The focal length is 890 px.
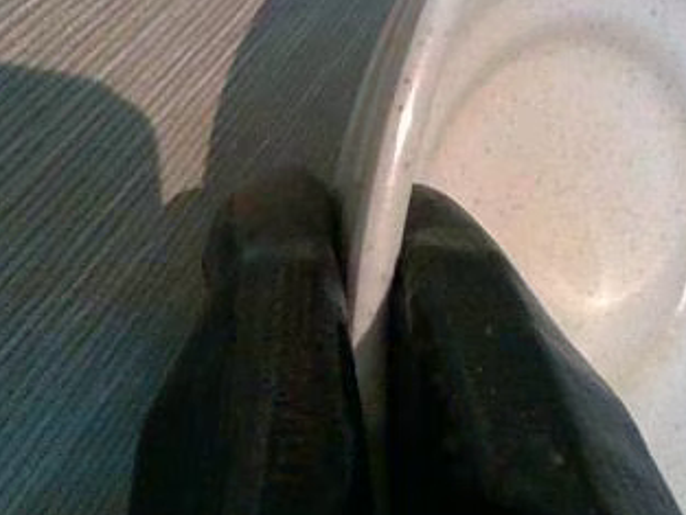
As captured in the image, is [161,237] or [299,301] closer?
[299,301]

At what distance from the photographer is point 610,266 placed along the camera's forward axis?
0.16m

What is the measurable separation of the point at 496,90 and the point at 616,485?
0.09 meters

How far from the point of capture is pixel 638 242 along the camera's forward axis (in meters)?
0.16

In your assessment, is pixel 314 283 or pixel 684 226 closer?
pixel 314 283

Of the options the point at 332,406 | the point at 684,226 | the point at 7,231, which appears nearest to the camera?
the point at 332,406

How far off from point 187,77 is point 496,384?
0.253 feet

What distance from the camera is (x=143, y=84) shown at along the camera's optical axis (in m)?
0.12

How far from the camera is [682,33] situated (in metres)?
0.15

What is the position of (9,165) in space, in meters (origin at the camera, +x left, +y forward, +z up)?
(0.040, 0.104, 0.011)

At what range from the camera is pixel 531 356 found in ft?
0.22

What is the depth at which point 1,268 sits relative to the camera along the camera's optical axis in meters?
0.10

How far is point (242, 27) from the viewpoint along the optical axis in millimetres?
136

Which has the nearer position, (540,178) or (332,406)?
(332,406)

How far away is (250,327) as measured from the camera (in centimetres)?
6.7

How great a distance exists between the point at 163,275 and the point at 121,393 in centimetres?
1.7

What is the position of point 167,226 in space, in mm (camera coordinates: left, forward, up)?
(24, 122, 4)

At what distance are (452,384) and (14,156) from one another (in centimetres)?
6.4

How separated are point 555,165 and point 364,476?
0.10 m

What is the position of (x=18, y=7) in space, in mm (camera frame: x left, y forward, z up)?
(40, 104, 31)

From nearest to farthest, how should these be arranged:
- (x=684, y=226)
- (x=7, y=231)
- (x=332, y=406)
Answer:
(x=332, y=406)
(x=7, y=231)
(x=684, y=226)

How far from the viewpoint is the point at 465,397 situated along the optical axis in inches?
2.58

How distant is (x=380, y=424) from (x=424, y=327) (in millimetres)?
11
